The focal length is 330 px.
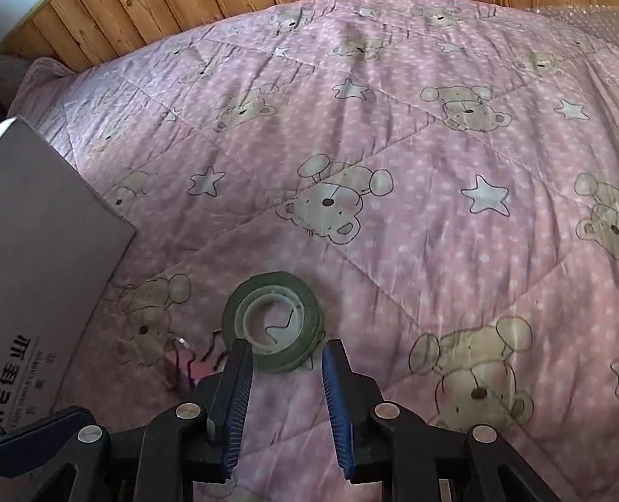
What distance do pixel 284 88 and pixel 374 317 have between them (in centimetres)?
20.7

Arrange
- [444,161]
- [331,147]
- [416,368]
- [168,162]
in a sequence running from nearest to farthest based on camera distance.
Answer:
[416,368] < [444,161] < [331,147] < [168,162]

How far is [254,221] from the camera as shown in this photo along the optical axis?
0.188 metres

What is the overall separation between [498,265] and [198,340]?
15.6 centimetres

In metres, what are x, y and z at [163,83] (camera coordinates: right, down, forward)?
(-0.174, -0.207, 0.334)

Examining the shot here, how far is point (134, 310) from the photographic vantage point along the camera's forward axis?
0.581ft

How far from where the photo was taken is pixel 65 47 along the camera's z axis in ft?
1.538

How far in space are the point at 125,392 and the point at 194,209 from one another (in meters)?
0.123

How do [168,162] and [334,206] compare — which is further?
[168,162]

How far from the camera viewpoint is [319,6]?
1.111 ft

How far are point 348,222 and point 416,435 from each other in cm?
12.1

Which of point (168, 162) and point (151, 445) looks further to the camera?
point (168, 162)

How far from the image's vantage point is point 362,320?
0.145 metres

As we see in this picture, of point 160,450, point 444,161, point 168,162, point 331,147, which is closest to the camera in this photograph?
point 160,450

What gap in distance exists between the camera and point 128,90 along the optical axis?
36.2cm

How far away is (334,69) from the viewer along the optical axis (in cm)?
25.4

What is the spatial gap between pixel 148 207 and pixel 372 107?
17.9 cm

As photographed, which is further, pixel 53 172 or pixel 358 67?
pixel 358 67

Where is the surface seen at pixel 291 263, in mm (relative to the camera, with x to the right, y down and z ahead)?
(-9, 6, 168)

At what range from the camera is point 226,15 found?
40.8 centimetres

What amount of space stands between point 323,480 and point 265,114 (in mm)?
243

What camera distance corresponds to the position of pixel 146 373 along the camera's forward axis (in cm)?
15.5

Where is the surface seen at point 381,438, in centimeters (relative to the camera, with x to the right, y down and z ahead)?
(1.9, 4.7, 7.1)
